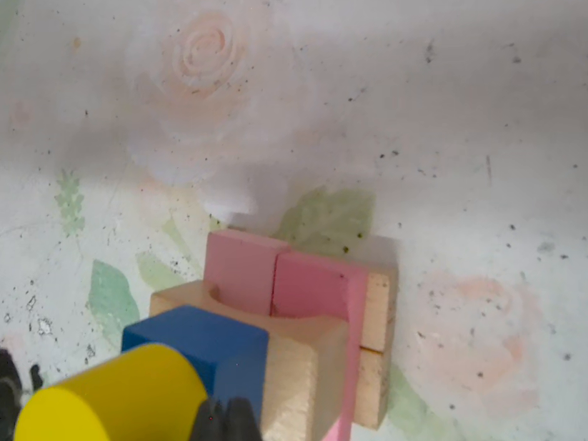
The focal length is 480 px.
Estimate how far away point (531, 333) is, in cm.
15.4
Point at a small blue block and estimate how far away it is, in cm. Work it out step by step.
Pixel: (224, 348)
Opposite edges: (149, 318), (264, 377)
Size in the image = sqrt((264 - 149)**2 + (377 - 318)**2) = 129 px
Real size ~ 3.5 cm
Depth = focal length * real size / size in the image = 480 * 3.5 / 129 = 13.0 cm
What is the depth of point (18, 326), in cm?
28.4
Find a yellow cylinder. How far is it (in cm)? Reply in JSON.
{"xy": [101, 437], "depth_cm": 8.7}
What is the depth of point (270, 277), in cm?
16.9
